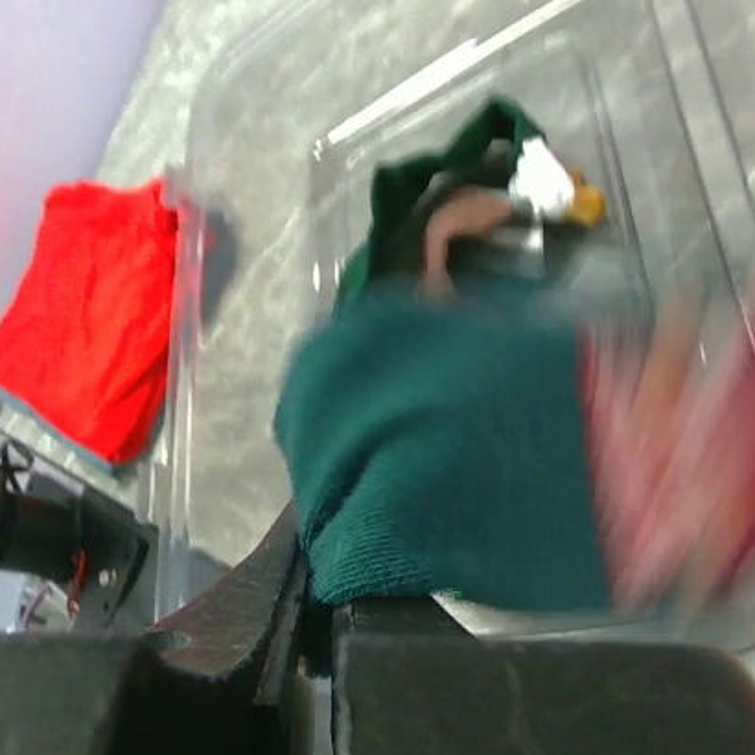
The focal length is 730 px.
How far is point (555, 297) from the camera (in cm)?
38.5
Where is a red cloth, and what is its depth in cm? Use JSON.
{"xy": [80, 343], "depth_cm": 61.1}
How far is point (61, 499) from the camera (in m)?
0.610
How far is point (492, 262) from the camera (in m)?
0.386
